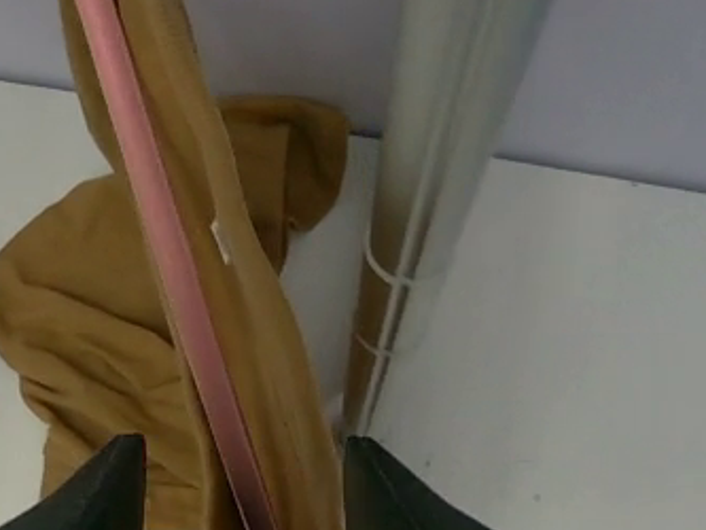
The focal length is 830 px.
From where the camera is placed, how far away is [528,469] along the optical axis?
49.8 cm

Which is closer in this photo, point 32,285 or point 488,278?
point 32,285

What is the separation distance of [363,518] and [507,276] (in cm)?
43.2

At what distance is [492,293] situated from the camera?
53.4 cm

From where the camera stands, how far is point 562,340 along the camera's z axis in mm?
527

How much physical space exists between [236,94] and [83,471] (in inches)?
17.65

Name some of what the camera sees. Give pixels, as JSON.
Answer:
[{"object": "pink hanger", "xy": [181, 270]}]

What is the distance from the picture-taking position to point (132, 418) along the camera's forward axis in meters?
0.467

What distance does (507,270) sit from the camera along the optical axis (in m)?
0.540

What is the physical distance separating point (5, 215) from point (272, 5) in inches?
8.69

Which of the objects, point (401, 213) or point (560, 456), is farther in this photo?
point (560, 456)

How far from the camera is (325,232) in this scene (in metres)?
0.537

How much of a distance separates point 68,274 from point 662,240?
37.7 cm

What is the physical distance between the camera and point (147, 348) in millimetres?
484

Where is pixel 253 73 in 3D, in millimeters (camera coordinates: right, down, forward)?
(-62, -116, 515)

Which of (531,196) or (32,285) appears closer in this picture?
(32,285)

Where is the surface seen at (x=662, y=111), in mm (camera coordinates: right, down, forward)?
(173, -85, 501)

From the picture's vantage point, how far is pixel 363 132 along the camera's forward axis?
0.564 m
